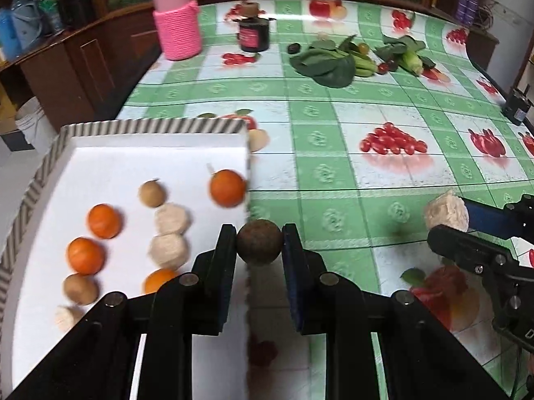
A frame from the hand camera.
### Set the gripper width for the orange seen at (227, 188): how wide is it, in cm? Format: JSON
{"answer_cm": 3.3}

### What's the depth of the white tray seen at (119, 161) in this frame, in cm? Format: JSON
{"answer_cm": 25.0}

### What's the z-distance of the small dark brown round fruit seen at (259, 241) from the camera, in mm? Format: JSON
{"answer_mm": 110}

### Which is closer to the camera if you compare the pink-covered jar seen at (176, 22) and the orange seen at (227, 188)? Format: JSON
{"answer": "orange"}

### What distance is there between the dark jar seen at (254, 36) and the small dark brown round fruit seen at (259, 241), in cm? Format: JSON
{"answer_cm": 39.7}

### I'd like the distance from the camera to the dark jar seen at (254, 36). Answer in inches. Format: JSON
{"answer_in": 15.9}

